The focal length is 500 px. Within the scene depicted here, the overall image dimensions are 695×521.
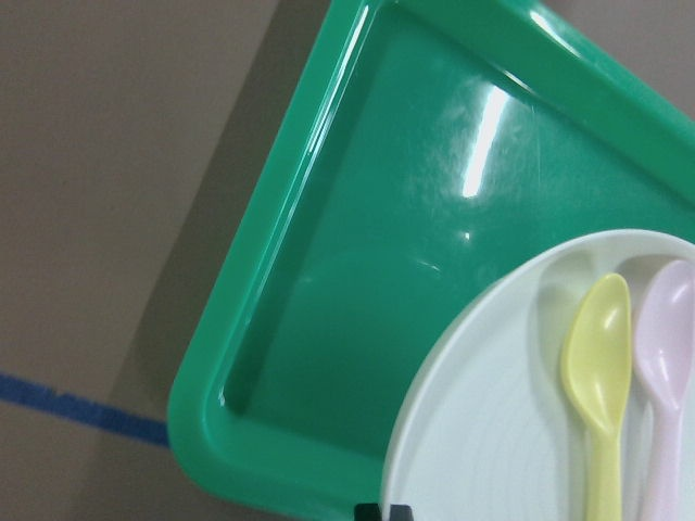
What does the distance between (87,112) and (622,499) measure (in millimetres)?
262

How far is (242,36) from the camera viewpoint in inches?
9.24

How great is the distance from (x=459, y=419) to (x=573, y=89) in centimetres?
21.3

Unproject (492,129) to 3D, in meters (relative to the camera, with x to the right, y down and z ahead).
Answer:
(0.081, -0.074, 0.280)

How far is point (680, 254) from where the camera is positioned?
18.3 centimetres

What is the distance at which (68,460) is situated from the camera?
211 mm

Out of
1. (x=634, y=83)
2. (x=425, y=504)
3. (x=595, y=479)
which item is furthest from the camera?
(x=634, y=83)

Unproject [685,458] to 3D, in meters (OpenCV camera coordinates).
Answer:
(0.131, 0.076, 0.195)

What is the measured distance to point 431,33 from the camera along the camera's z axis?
26.6cm

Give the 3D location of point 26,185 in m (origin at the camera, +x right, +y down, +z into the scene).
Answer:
(-0.131, -0.032, 0.205)

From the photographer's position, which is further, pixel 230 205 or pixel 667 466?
pixel 230 205

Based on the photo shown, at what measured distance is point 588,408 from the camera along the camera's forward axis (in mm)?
180

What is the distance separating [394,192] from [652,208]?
0.19m

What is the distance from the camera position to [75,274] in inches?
8.33

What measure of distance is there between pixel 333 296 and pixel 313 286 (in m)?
0.01

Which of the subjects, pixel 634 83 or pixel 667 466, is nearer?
pixel 667 466

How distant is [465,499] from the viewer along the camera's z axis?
16.5cm

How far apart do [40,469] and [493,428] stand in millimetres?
183

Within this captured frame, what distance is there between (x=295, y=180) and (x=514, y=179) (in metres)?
0.14

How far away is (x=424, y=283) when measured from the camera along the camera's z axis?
26.5 centimetres

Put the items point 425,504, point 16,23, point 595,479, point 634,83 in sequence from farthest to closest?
point 634,83, point 16,23, point 595,479, point 425,504

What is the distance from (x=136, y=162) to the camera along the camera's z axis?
219mm

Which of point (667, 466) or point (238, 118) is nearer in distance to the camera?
point (667, 466)
